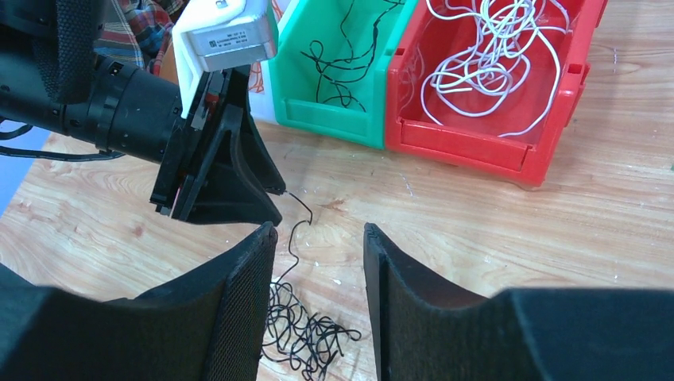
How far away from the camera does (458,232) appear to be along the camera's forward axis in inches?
10.63

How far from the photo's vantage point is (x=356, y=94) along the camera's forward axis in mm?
356

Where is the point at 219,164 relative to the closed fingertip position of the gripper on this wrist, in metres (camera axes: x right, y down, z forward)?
(-0.072, -0.036, 0.085)

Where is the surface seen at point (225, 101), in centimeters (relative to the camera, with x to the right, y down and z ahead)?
(-6.8, -5.5, 21.5)

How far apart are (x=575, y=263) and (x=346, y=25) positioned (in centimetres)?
31.6

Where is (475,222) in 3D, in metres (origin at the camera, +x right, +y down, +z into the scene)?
(0.111, 0.027, 0.267)

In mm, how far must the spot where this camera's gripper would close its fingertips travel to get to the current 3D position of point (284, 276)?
183

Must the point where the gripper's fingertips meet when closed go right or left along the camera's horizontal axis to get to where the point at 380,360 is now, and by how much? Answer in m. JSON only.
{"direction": "right", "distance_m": 0.020}

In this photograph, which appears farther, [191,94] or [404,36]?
[404,36]

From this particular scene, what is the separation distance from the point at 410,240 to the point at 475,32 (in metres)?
0.202

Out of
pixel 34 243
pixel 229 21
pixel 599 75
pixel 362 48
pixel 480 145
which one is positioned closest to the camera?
pixel 229 21

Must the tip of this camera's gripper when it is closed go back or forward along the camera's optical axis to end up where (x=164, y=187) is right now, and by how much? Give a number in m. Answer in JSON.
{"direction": "forward", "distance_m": 0.077}

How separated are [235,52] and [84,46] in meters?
0.080

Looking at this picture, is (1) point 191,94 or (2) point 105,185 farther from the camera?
(2) point 105,185

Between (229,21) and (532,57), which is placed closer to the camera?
(229,21)

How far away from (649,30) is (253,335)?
14.18 inches

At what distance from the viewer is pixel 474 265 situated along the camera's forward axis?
0.256 meters

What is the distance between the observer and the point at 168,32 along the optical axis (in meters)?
0.461

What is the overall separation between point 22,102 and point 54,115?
15 millimetres

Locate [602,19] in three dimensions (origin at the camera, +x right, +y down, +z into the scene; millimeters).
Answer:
(226, -143, 285)

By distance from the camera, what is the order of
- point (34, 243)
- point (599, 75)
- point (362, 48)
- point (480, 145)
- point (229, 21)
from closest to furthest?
point (229, 21) < point (480, 145) < point (599, 75) < point (362, 48) < point (34, 243)

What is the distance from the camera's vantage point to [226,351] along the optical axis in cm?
8.2

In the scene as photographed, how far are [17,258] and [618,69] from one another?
76.0 centimetres

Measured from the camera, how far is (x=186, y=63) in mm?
181

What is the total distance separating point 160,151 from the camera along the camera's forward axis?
218 millimetres

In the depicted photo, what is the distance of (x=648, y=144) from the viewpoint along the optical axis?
0.240 metres

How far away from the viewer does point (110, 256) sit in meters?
0.423
